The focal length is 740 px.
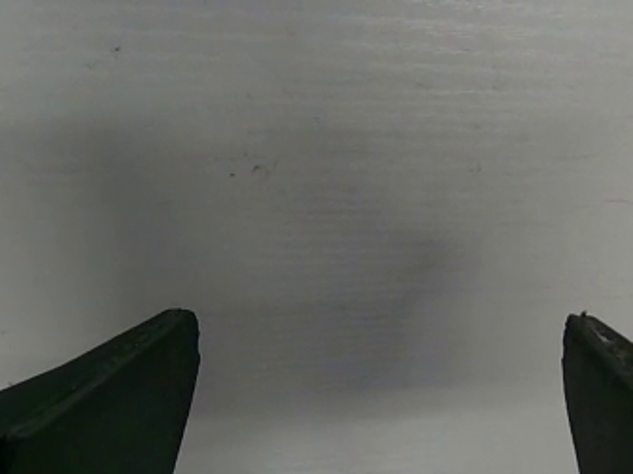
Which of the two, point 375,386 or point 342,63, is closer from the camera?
point 342,63

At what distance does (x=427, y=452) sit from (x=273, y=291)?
0.08m

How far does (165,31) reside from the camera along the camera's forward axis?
170 millimetres

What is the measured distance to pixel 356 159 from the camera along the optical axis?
0.19 meters

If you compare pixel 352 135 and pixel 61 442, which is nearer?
pixel 61 442

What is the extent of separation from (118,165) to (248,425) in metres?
0.09

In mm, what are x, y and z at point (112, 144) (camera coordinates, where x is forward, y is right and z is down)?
(183, -48, -22)

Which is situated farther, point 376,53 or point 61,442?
point 376,53

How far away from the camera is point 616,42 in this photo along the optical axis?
173 mm

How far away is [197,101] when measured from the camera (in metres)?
0.18

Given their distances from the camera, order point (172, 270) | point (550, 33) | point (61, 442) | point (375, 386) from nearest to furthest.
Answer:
point (61, 442) < point (550, 33) < point (172, 270) < point (375, 386)

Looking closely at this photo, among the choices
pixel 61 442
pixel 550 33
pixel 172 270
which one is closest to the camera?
pixel 61 442

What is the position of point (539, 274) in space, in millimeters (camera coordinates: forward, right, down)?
(207, 64, 11)

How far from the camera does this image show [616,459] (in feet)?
0.34

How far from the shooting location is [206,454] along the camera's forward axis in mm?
236

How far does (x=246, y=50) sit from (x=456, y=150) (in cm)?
5.7

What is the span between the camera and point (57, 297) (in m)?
0.20

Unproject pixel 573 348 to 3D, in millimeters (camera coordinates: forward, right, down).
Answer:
(133, 48, 21)

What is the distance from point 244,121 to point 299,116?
13 mm

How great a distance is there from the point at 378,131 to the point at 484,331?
72mm

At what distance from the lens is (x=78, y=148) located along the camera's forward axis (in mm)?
183

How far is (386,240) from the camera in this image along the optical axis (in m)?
0.20

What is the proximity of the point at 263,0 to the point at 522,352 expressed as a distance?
12.7 cm
